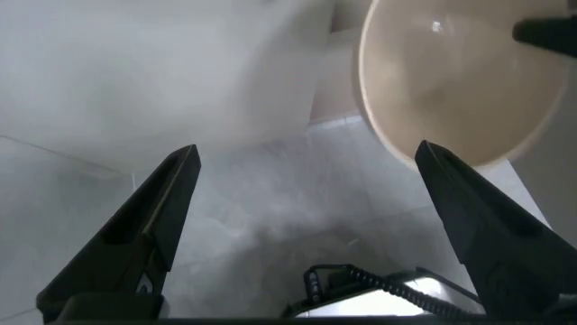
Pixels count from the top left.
1. Point (91, 210) or point (17, 227), which one's closer?
point (17, 227)
2. Point (221, 35) or point (391, 221), which one's closer?
point (221, 35)
3. Point (1, 218) or point (358, 164), which one's closer?
point (1, 218)
4. What's the camera's distance to point (97, 216)? Measure in centimeters. Just the number.
56.0
